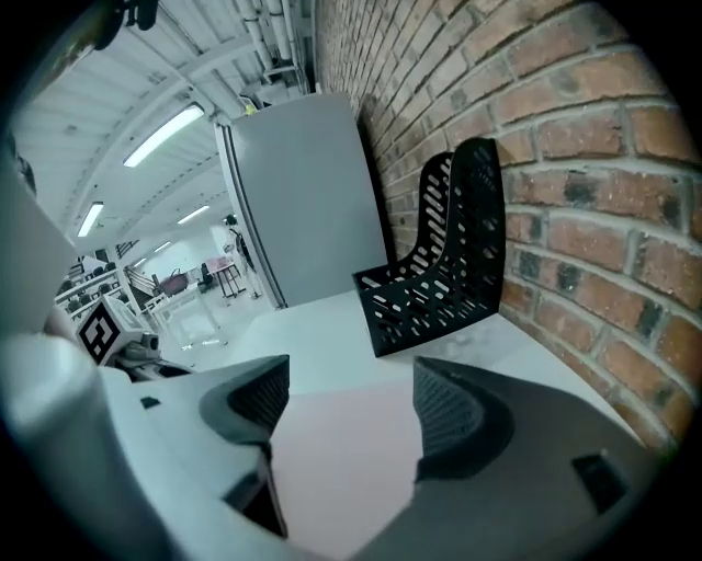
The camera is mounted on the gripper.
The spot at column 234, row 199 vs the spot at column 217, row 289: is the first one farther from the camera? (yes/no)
no
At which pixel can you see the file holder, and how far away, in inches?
column 439, row 275, 9 inches
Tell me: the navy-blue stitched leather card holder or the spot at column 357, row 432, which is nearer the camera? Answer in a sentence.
No navy-blue stitched leather card holder in view, so I can't say.
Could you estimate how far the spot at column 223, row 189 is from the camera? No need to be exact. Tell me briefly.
127 inches.
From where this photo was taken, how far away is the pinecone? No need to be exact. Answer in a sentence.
I can't spot any pinecone.
